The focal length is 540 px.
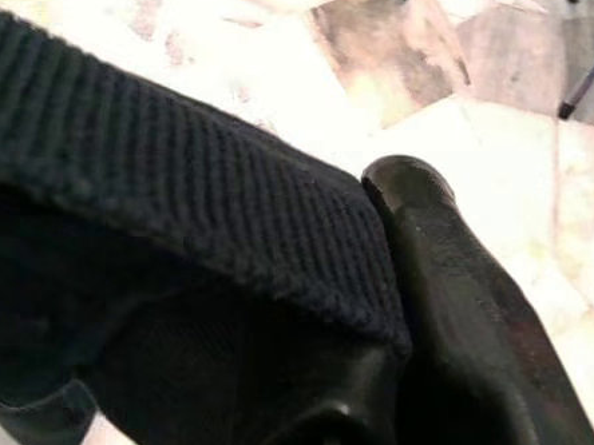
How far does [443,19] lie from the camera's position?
3.860 feet

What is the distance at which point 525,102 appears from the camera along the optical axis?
44.26 inches

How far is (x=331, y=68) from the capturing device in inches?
40.63

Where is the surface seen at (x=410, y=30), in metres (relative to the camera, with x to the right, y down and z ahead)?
(0.238, -0.405, 1.136)

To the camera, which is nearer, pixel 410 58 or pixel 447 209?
pixel 447 209

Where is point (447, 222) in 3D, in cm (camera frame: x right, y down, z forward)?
(1.9, 0.0, 6.9)

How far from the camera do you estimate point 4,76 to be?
0.216 ft

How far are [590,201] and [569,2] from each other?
57.2cm

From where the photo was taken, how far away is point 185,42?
0.975m

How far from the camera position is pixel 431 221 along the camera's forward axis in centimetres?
6.7

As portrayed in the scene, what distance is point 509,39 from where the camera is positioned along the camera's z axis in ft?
3.938

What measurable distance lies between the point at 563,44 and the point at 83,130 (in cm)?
138.8

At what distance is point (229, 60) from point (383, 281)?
3.210 feet

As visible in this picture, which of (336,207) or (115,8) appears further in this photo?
(115,8)

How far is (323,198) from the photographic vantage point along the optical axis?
6.8cm

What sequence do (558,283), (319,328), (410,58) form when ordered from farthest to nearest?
(410,58)
(558,283)
(319,328)

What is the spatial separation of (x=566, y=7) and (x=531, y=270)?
741 millimetres

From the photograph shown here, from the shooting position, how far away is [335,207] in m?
0.068

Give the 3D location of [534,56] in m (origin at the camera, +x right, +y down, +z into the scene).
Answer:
(0.520, -0.364, 1.194)

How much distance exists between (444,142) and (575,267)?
31.8 cm

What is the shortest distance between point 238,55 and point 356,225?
3.223 feet

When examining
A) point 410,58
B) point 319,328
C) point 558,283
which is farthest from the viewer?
point 410,58
